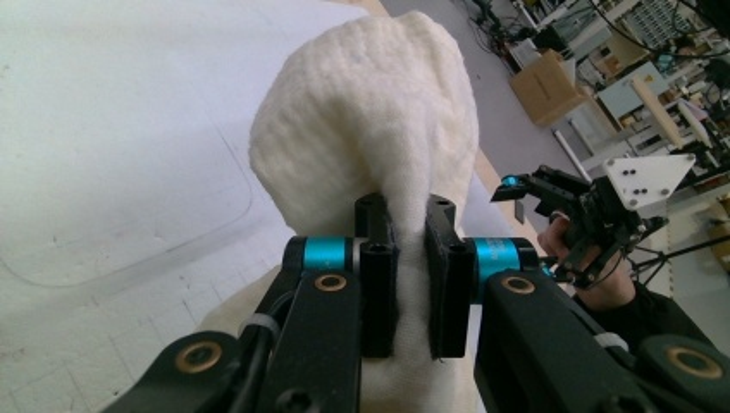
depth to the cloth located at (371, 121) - 9.7 cm.
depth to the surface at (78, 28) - 25.7 cm.
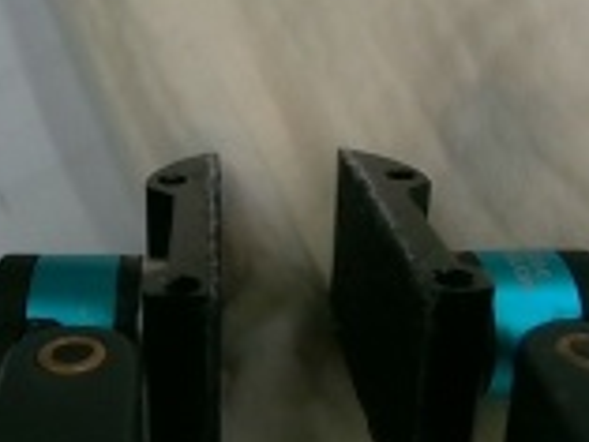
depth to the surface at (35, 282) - 8.0 cm.
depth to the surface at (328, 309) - 10.1 cm.
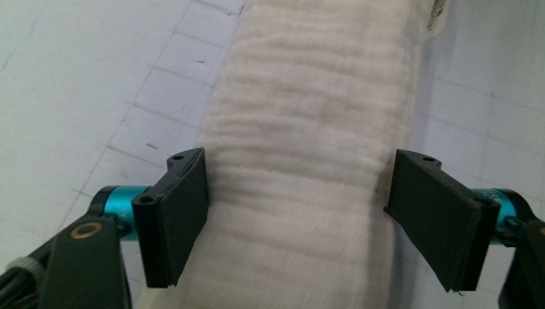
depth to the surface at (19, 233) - 10.0 cm.
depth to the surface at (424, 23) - 11.7 cm.
